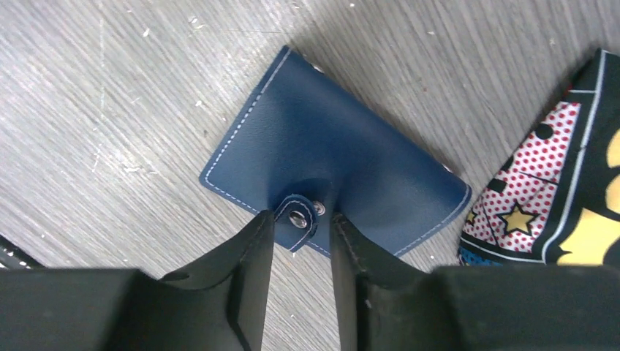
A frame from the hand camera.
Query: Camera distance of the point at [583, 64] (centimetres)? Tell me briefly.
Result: From the lens, the point at [583, 64] is about 12.3 cm away.
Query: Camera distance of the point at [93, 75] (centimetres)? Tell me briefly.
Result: From the lens, the point at [93, 75] is about 14.3 cm away.
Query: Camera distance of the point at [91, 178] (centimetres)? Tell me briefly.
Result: From the lens, the point at [91, 178] is about 17.2 cm away.
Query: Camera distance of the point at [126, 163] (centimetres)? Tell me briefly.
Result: From the lens, the point at [126, 163] is about 16.6 cm away.
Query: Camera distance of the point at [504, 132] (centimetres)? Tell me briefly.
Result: From the lens, the point at [504, 132] is about 13.9 cm away.
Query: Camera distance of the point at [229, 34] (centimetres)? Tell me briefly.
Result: From the lens, the point at [229, 34] is about 12.9 cm away.
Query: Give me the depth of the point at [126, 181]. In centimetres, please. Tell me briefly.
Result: The depth of the point at [126, 181] is 17.2 cm.
